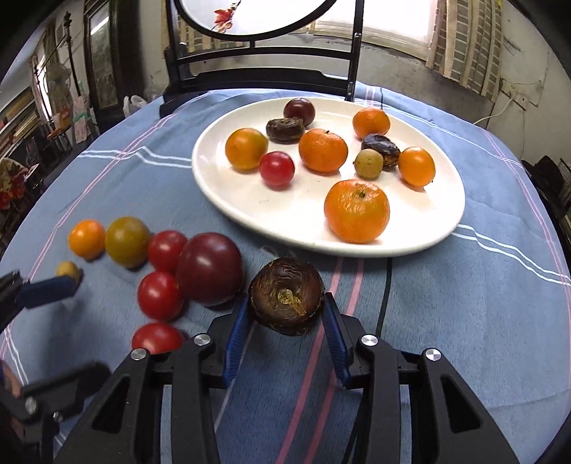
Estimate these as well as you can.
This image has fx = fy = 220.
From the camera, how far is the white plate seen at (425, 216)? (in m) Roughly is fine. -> around 0.16 metres
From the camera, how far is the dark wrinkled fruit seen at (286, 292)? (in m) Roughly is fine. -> around 0.11 metres
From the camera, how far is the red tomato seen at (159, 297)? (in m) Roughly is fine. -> around 0.10 metres
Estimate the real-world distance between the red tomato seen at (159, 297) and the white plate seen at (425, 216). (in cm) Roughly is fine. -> around 20 centimetres
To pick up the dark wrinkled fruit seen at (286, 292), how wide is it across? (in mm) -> around 39 millimetres
